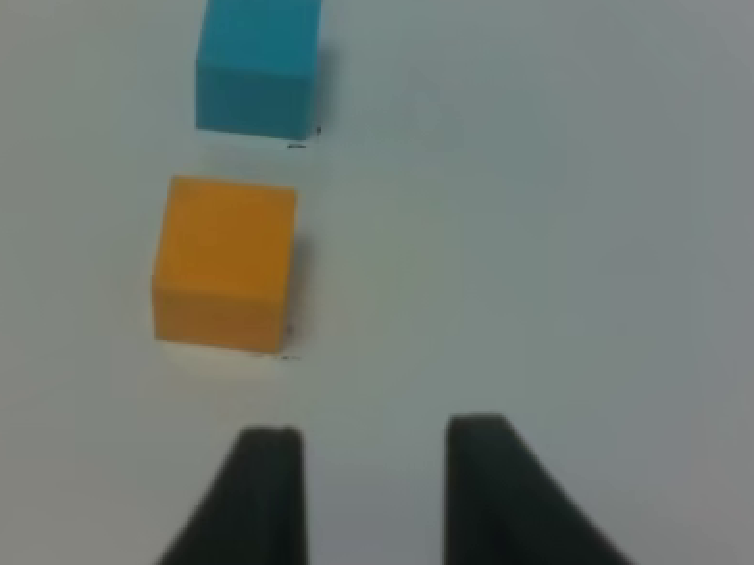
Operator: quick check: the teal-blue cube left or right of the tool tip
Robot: left
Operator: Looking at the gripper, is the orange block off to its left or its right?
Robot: left
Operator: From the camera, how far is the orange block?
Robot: 35.6cm
